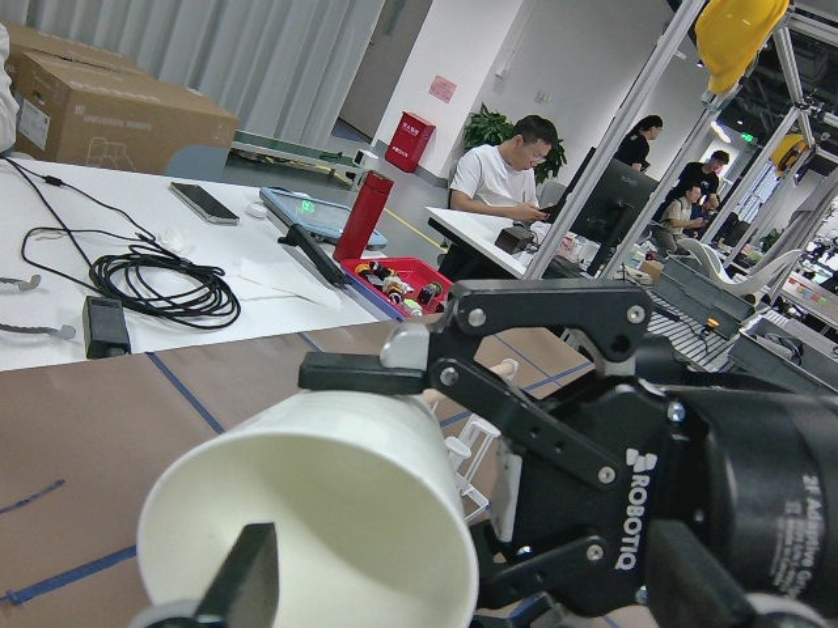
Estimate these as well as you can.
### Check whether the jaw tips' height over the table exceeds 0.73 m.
no

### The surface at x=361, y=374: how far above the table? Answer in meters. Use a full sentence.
Measured up from the table, the surface at x=361, y=374 is at 0.336 m.

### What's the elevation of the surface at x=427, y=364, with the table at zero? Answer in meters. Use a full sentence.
Relative to the table, the height of the surface at x=427, y=364 is 0.345 m.

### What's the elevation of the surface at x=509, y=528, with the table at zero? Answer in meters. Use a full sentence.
Measured up from the table, the surface at x=509, y=528 is at 0.309 m.

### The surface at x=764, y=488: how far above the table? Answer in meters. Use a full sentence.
Measured up from the table, the surface at x=764, y=488 is at 0.365 m.

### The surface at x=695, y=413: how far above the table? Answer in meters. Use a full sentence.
Measured up from the table, the surface at x=695, y=413 is at 0.369 m.

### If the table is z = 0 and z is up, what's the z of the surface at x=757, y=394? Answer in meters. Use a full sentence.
The surface at x=757, y=394 is 0.380 m above the table.

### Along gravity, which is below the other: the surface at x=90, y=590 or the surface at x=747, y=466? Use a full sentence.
The one that's lower is the surface at x=90, y=590.

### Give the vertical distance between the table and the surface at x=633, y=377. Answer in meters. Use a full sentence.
The surface at x=633, y=377 is 0.367 m above the table.

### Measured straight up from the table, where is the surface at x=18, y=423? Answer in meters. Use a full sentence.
Relative to the table, the height of the surface at x=18, y=423 is 0.000 m.

